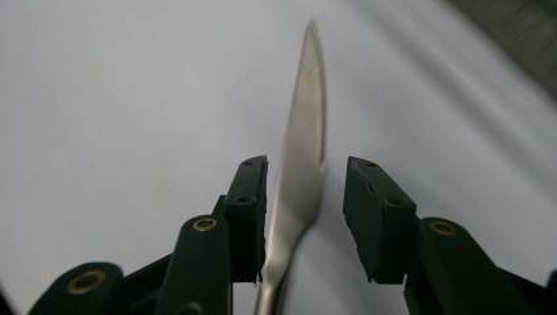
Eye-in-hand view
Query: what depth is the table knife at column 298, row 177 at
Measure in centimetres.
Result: 13.4 cm
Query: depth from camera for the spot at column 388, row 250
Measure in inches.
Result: 2.6 in
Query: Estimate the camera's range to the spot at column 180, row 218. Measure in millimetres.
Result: 141 mm
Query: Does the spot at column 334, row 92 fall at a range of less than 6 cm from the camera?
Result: no
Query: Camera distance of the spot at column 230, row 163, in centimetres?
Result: 14.0 cm
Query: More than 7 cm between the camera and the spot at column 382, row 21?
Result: yes
